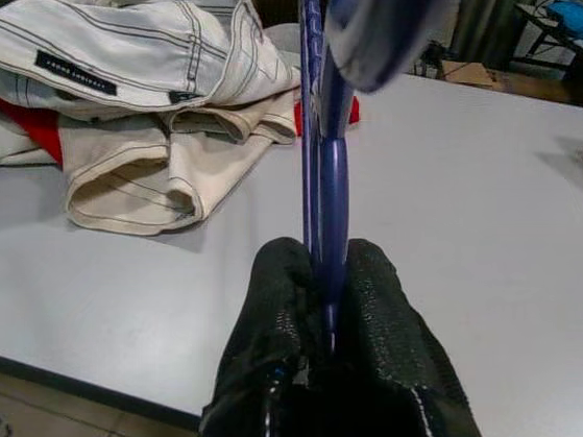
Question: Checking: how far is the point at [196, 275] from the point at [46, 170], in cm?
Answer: 18.1 cm

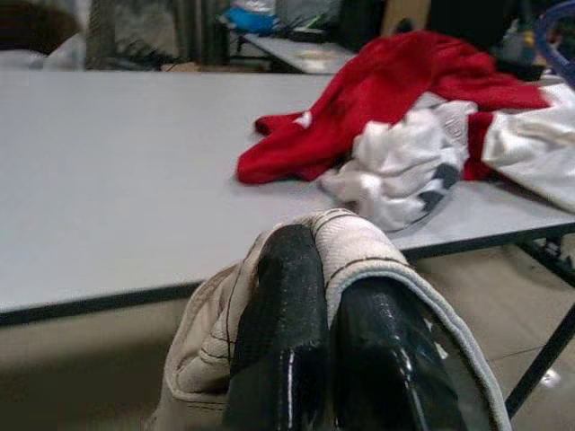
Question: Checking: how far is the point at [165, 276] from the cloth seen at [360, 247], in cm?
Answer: 23.6 cm

